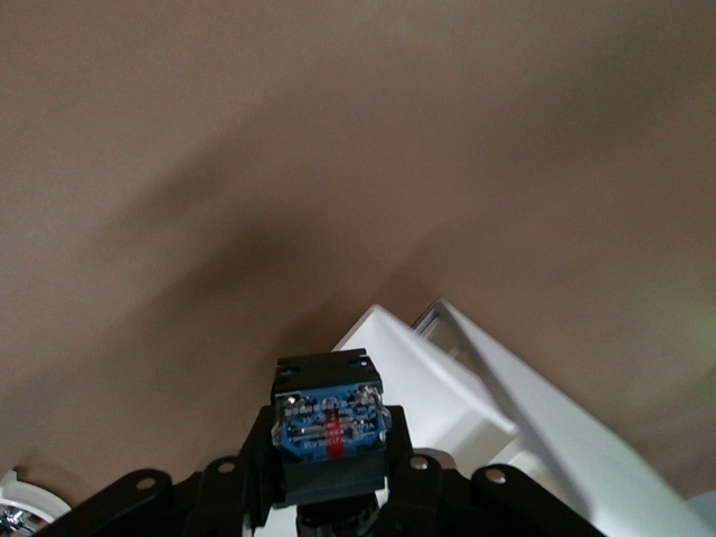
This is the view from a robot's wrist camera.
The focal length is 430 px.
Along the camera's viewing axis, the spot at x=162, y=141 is 39.4 cm out.
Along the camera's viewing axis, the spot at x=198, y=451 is 51.4 cm out.
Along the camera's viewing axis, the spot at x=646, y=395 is 56.4 cm out.
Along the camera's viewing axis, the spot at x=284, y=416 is 12.6 cm out.
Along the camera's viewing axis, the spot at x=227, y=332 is 46.7 cm out.
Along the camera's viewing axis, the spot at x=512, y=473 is 10.9 cm out.
